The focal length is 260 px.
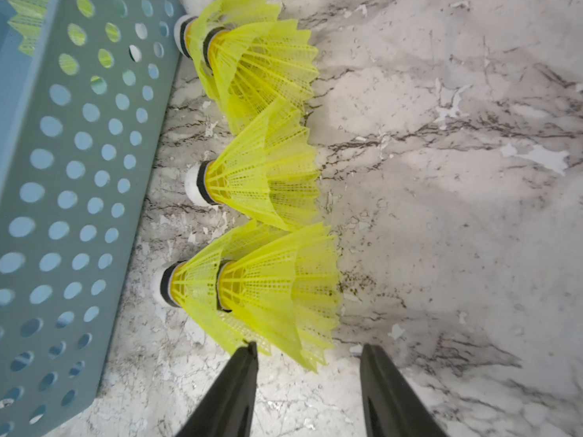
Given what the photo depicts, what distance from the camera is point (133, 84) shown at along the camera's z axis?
0.543 feet

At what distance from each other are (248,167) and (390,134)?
90 millimetres

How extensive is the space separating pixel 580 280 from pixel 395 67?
148 millimetres

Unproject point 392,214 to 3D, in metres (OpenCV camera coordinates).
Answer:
(0.060, -0.002, 0.154)

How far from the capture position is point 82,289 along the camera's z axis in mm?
156

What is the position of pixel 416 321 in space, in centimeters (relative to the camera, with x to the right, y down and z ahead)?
(6.8, 5.3, 14.3)

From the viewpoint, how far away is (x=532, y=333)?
5.12 inches

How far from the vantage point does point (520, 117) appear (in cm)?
14.5

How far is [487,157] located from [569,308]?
0.269 ft

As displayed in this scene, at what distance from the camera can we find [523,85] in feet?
0.481

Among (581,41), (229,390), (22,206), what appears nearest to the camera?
(229,390)

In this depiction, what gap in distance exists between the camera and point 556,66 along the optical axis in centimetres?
14.4

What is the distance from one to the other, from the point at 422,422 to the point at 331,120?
0.493 ft

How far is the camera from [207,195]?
0.513 ft

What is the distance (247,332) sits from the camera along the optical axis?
0.138 meters

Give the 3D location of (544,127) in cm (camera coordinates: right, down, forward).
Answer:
(14.1, -4.8, 14.1)

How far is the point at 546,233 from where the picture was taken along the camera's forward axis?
0.440 feet

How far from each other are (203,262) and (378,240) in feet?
0.318

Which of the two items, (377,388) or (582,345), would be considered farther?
(582,345)

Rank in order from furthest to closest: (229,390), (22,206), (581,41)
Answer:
1. (581,41)
2. (22,206)
3. (229,390)

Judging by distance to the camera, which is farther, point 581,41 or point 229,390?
point 581,41

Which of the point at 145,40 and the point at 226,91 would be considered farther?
the point at 145,40

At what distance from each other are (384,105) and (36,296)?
21.1cm
